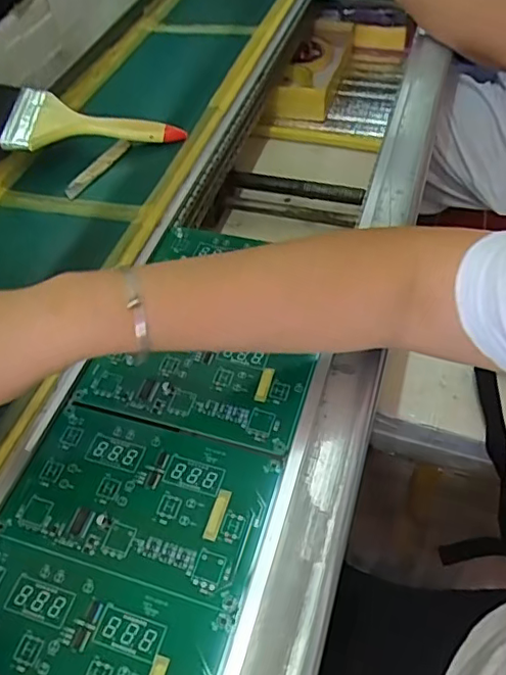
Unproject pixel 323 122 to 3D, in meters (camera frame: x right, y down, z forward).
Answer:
(0.107, -0.327, 0.883)

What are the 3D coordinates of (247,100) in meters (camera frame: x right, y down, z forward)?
(-0.007, -0.306, 0.749)

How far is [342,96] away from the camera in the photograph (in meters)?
0.963

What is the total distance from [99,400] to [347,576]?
77.2cm

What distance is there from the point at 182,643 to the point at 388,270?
0.251 metres

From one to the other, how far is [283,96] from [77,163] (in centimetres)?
38.3

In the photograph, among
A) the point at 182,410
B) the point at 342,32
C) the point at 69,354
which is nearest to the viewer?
the point at 69,354

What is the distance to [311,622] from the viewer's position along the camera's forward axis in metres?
0.323

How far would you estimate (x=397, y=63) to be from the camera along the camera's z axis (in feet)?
3.361

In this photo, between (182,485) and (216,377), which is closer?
(182,485)

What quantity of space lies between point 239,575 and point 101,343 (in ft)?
0.533

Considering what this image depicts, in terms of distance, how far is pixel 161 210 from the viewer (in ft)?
1.915

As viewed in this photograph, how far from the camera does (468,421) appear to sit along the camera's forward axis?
0.636 meters

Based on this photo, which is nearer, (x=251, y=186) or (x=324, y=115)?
(x=251, y=186)

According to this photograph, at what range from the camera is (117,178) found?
0.638 metres

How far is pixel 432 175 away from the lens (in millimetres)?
1046

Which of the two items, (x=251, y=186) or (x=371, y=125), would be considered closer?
(x=251, y=186)

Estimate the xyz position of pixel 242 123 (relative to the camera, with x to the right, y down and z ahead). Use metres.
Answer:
(-0.013, -0.274, 0.741)

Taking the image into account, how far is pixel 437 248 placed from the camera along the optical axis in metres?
0.371

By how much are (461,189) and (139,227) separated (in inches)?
26.66

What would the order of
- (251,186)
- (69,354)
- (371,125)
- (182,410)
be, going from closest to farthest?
(69,354)
(182,410)
(251,186)
(371,125)

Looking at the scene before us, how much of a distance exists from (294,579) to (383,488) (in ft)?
1.536

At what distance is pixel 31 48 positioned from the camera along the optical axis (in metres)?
0.799
